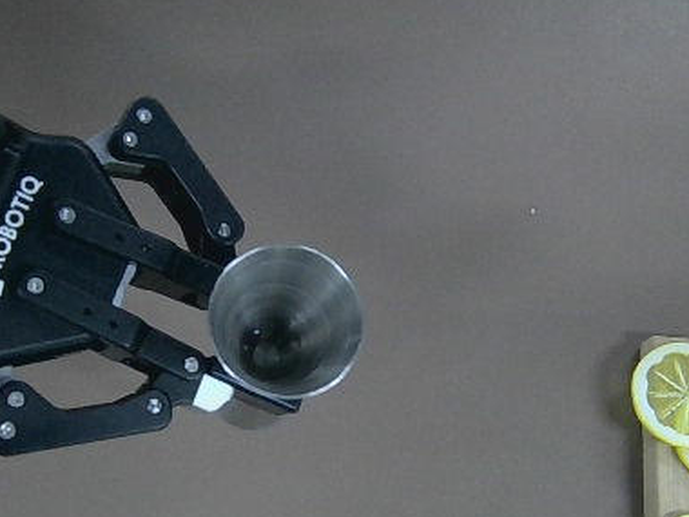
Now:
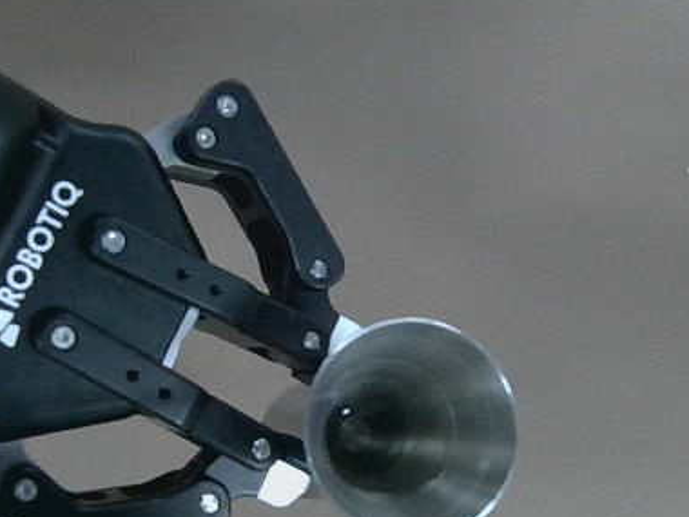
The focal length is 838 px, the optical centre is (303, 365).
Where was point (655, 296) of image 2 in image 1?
[509, 318]
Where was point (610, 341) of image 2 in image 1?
[472, 358]
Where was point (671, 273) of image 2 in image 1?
[522, 297]
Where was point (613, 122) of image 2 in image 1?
[467, 174]
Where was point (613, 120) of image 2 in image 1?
[467, 172]
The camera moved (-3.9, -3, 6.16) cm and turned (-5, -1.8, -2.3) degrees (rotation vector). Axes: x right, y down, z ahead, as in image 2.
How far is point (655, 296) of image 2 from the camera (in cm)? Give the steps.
Same point in image 1: (509, 318)
Lens distortion: small
Without the rotation = (509, 318) rotated by (5, 1.8, 2.3) degrees = (542, 252)
Shift in x = 542 - 655 = -113 px
Pixels from centre = 542 - 303 = 239 px
Depth = (focal length * move right - pixels from centre * move ahead) / shift = (838 * (-3.9) - 239 * 6.16) / (-113) = (-3268.2 - 1472.24) / (-113) = -4740.44 / (-113) = 42.0 cm
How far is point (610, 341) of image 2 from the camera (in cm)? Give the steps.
Same point in image 1: (472, 358)
Lens distortion: small
Without the rotation = (472, 358) rotated by (5, 1.8, 2.3) degrees = (502, 292)
Shift in x = 502 - 610 = -108 px
Pixels from centre = 502 - 303 = 199 px
Depth = (focal length * move right - pixels from centre * move ahead) / shift = (838 * (-3.9) - 199 * 6.16) / (-108) = (-3268.2 - 1225.84) / (-108) = -4494.04 / (-108) = 41.6 cm
